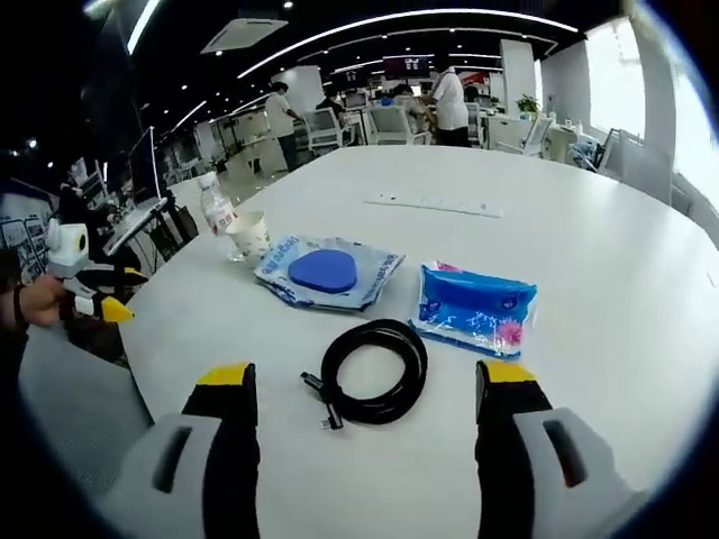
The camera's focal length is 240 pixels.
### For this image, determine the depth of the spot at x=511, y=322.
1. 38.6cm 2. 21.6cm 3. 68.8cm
2. 21.6cm

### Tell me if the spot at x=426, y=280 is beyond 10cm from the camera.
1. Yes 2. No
1. Yes

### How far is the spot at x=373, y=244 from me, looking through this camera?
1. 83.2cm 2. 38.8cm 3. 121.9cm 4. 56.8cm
2. 38.8cm

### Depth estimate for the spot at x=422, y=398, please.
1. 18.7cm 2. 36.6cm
1. 18.7cm

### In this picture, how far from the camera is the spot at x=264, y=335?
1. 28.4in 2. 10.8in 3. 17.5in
2. 10.8in

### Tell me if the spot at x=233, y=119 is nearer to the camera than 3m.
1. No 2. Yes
1. No

